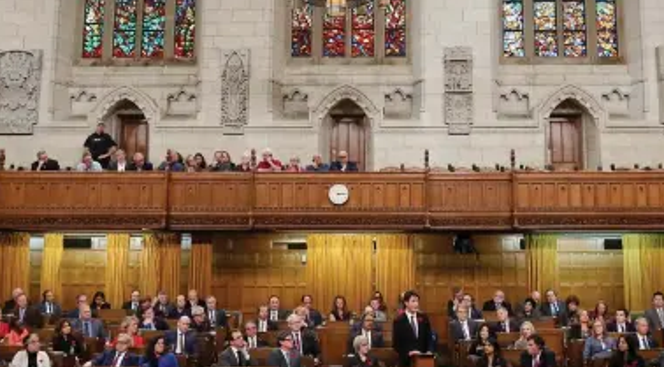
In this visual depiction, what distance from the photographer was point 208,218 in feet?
43.6

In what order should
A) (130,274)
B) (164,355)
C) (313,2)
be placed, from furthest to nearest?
(130,274) > (313,2) > (164,355)

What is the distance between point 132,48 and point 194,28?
127cm

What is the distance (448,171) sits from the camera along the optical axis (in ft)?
44.1

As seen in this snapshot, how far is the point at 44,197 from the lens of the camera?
13.4 metres

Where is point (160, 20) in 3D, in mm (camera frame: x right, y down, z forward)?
(-3370, -3225, 16624)

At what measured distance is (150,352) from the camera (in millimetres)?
9867

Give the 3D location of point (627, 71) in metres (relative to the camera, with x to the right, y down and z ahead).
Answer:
(5.58, -2.12, 15.62)

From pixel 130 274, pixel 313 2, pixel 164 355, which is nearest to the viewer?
pixel 164 355

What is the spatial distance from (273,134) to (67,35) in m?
4.41

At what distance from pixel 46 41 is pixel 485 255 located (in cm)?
886

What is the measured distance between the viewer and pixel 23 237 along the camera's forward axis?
545 inches

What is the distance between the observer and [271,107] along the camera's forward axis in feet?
51.0

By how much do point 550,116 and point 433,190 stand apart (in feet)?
13.2

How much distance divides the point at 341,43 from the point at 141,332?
788 cm

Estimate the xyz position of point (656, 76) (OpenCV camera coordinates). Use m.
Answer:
(5.89, -1.95, 15.06)

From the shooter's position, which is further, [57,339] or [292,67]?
[292,67]

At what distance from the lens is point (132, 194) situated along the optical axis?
528 inches

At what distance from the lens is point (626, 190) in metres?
13.1

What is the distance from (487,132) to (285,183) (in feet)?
13.7

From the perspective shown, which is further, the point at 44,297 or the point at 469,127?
the point at 469,127

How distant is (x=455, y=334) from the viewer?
1084 cm
